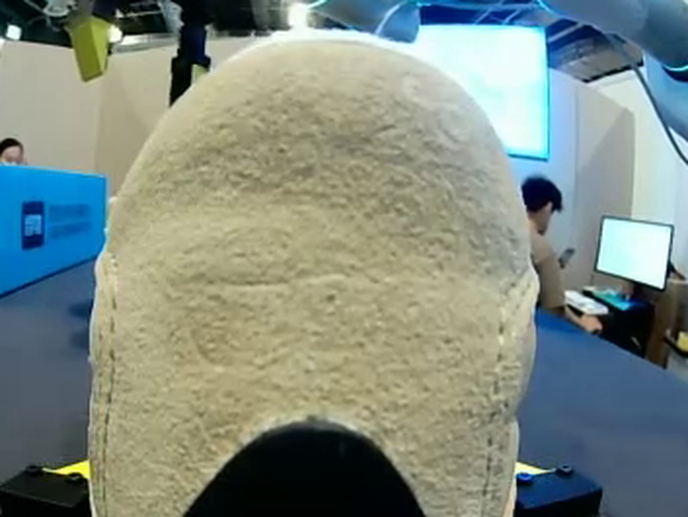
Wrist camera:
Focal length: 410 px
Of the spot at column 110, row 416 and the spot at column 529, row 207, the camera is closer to the spot at column 110, row 416.
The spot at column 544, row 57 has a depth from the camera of 1.60 meters.
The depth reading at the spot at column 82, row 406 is 0.16 meters.
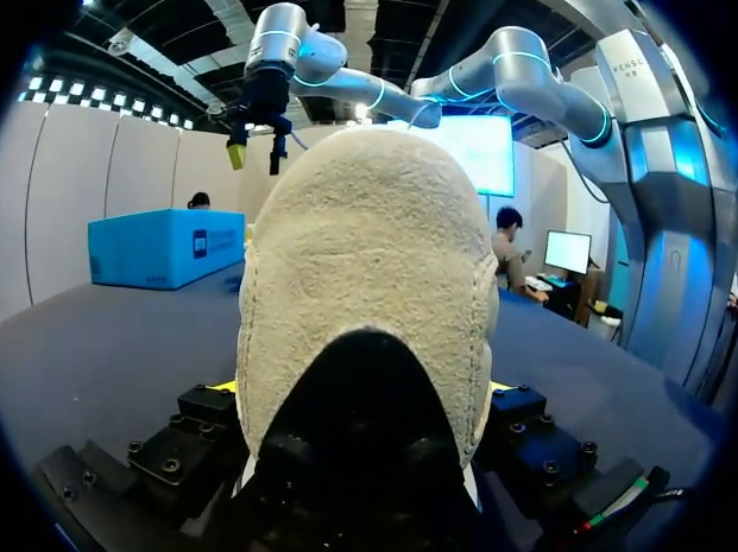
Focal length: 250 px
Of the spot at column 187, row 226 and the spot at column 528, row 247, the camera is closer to the spot at column 187, row 226.
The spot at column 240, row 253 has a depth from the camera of 0.65 meters.
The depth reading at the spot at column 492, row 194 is 1.60 meters.
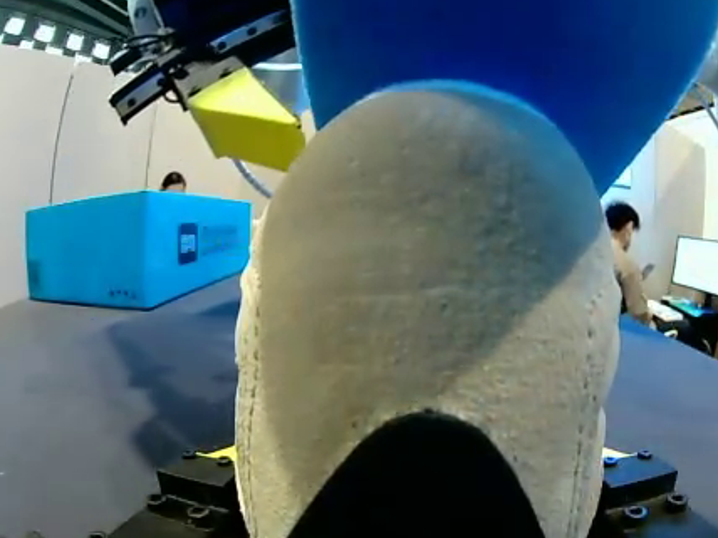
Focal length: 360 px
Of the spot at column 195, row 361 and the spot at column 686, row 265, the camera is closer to the spot at column 195, row 361.
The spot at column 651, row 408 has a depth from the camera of 0.16 meters.
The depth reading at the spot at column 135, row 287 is 0.37 meters.
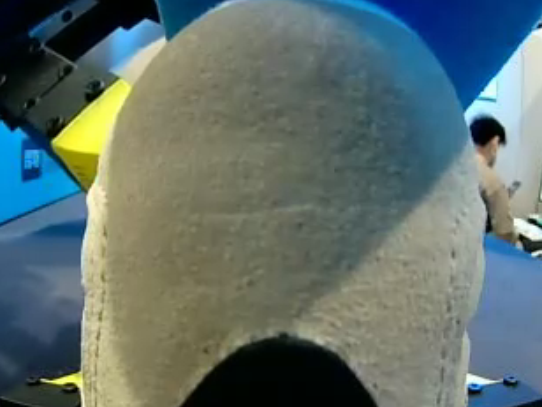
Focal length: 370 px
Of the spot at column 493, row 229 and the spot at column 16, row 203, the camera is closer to the spot at column 16, row 203.
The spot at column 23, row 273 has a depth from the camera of 0.23 meters.
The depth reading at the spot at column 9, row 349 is 0.14 meters.
